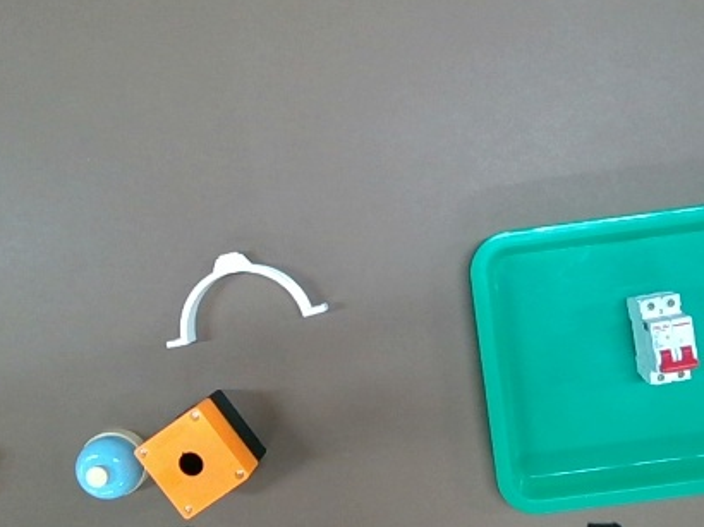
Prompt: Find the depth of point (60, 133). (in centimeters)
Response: 64.9 centimeters.

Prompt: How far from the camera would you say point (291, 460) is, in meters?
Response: 0.645 meters.

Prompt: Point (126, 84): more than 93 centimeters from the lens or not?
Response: No.

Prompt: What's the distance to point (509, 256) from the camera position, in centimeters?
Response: 59.4 centimeters.

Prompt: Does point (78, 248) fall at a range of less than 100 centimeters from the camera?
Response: Yes.

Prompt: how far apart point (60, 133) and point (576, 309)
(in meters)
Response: 0.500 meters.

